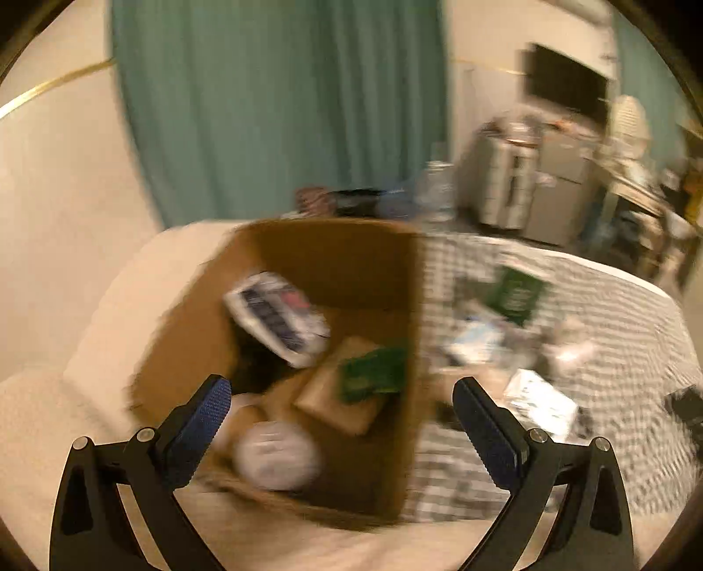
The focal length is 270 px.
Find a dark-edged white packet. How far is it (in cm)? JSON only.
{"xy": [277, 319], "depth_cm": 31.3}
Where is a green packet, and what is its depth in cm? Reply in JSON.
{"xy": [374, 371], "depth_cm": 30.0}
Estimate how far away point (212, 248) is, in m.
0.561
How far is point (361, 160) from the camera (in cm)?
187.6
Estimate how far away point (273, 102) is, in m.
1.026
